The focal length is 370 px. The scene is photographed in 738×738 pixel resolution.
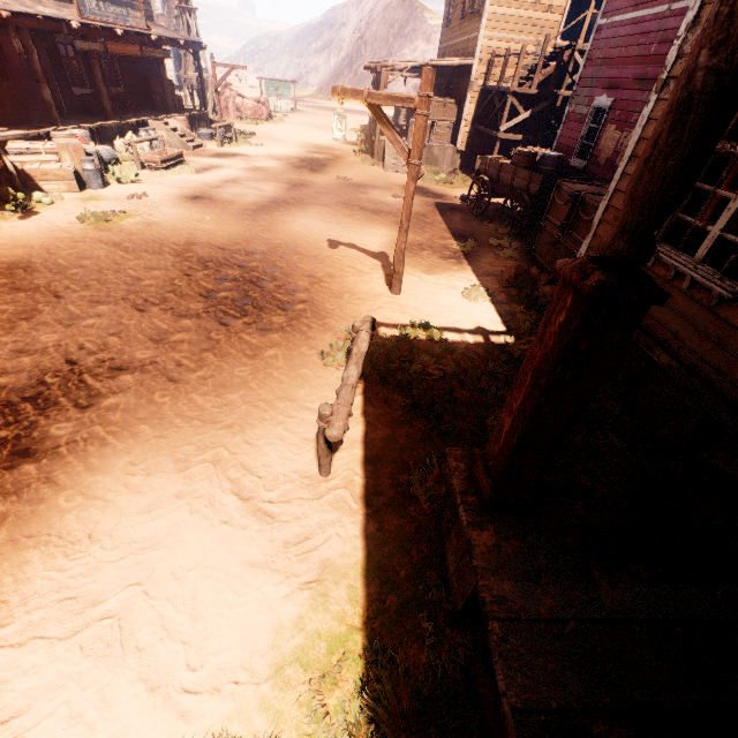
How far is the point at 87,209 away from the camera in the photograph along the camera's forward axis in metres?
8.41

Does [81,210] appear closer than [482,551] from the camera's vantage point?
No

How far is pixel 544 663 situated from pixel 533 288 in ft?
21.6

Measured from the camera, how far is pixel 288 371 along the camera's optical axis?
16.5 feet

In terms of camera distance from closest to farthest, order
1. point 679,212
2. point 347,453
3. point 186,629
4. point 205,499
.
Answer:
point 186,629 < point 205,499 < point 347,453 < point 679,212

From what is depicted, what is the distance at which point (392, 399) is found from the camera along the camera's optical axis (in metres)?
4.75

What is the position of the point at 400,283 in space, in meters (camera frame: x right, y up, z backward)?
(0.60, 1.62, -6.94)

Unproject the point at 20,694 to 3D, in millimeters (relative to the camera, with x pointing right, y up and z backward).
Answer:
(-2208, -2062, -2336)

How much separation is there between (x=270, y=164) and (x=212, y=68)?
287 inches

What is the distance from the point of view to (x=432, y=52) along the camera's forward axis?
49.9 m

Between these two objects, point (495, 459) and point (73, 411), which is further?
point (73, 411)

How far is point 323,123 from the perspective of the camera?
28438mm

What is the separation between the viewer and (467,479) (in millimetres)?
2723

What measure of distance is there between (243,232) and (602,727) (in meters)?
9.71

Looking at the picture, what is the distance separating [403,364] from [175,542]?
3341 mm

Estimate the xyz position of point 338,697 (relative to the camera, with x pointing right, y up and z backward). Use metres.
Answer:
(-0.19, -2.07, -2.33)

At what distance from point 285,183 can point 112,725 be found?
1390 centimetres

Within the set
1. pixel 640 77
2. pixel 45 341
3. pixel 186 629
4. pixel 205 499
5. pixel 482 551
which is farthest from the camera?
pixel 640 77

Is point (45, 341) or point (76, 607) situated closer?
point (76, 607)

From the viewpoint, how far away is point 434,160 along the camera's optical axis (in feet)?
58.4

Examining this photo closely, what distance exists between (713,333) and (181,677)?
5579 millimetres

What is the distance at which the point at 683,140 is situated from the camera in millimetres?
1268

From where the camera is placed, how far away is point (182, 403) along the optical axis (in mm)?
4402
